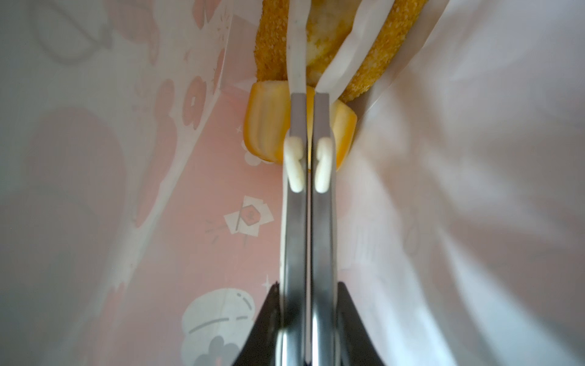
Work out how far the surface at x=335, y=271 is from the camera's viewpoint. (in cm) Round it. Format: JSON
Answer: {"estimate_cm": 9}
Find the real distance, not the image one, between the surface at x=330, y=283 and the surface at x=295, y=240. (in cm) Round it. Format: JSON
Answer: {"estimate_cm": 2}
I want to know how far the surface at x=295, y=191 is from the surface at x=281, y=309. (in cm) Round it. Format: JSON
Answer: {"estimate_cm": 4}
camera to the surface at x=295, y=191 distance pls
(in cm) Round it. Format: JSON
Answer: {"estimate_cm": 9}
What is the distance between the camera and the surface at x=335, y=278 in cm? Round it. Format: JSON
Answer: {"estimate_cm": 8}
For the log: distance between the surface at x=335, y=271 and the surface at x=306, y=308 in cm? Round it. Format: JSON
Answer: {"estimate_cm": 2}
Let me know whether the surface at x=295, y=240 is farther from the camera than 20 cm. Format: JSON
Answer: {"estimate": false}
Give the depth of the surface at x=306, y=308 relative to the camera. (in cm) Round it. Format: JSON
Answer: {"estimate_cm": 8}
